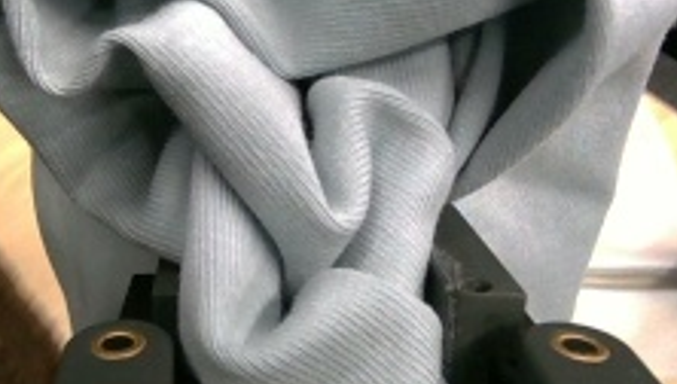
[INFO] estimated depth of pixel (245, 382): 7 cm
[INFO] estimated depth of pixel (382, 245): 8 cm
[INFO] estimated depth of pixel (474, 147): 10 cm
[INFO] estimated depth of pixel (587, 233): 14 cm
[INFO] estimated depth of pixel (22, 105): 8 cm
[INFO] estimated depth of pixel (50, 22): 8 cm
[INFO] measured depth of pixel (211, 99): 8 cm
